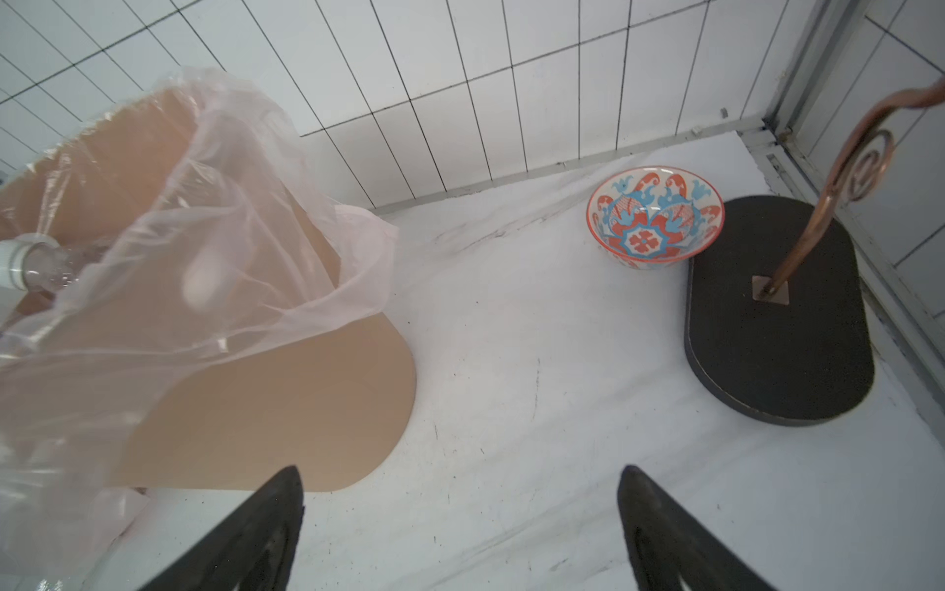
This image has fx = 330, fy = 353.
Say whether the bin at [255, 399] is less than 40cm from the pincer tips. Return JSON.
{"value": true}
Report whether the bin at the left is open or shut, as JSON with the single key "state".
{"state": "open"}
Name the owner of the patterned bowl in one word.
Unknown
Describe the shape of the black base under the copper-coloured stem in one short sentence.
It is a flat, elongated slab with rounded ends.
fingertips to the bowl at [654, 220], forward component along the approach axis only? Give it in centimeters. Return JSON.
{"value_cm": 32.1}
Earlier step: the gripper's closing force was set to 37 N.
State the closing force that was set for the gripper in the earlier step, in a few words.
It was 37 N.
